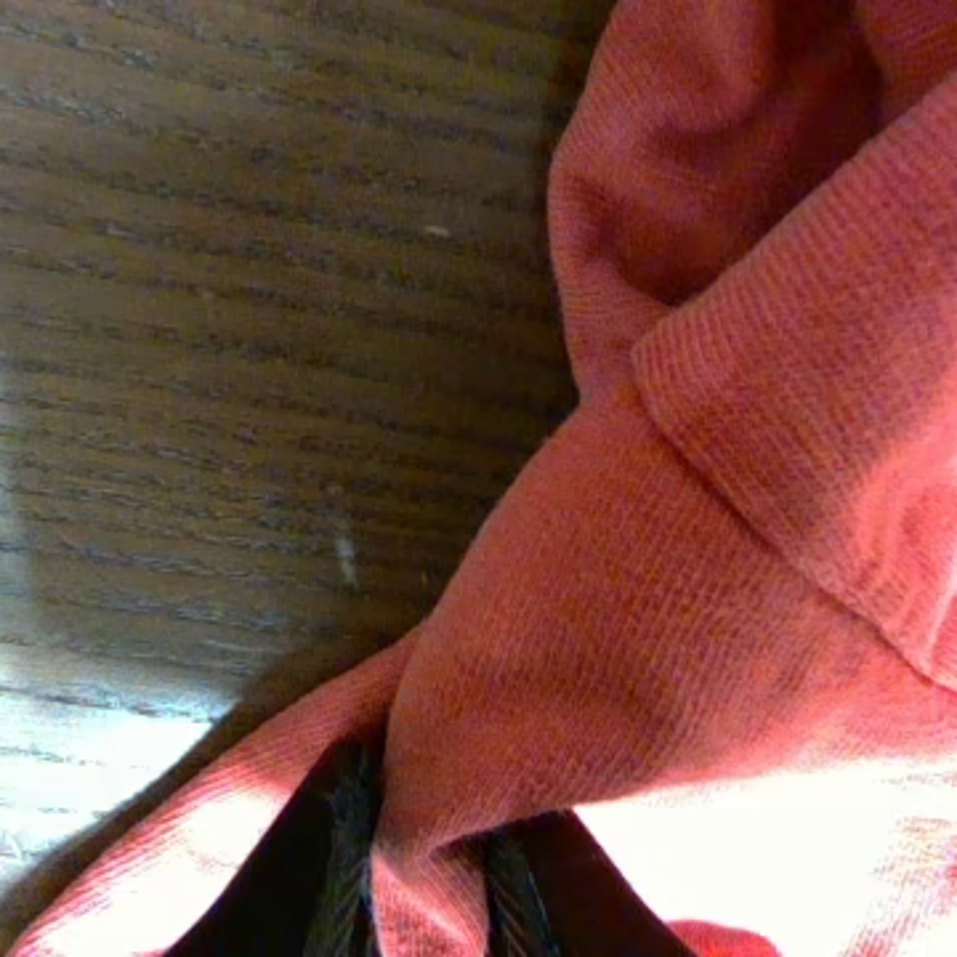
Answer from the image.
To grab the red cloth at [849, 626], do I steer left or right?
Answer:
right
